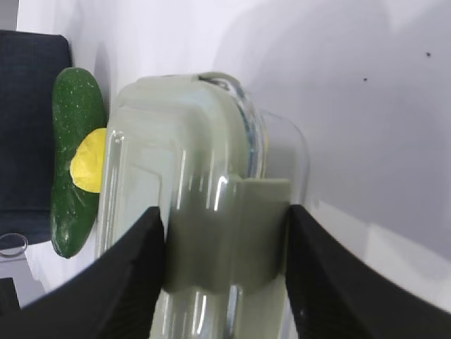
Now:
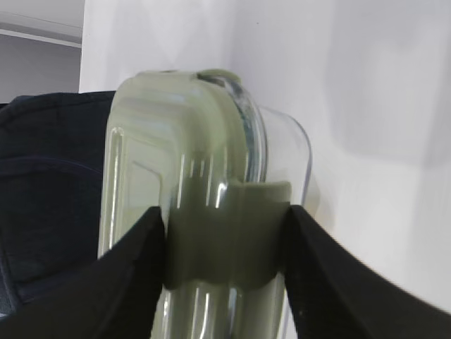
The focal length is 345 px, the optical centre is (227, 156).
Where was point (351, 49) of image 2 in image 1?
out of view
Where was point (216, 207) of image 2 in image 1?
moved
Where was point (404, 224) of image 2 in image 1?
hidden
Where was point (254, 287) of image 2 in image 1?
moved
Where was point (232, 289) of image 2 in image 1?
moved
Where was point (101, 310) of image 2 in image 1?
on the gripper
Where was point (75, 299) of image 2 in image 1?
on the gripper
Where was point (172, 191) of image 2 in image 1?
moved
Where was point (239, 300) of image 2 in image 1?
moved
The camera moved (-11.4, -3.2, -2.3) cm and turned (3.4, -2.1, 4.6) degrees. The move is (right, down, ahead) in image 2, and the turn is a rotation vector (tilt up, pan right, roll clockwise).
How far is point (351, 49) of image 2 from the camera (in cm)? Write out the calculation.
Match in image 1: out of view, so can't triangulate
Estimated depth ≈ 25.3 cm
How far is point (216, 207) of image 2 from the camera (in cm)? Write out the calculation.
Match in image 1: it moved, so can't triangulate
Estimated depth ≈ 9.6 cm
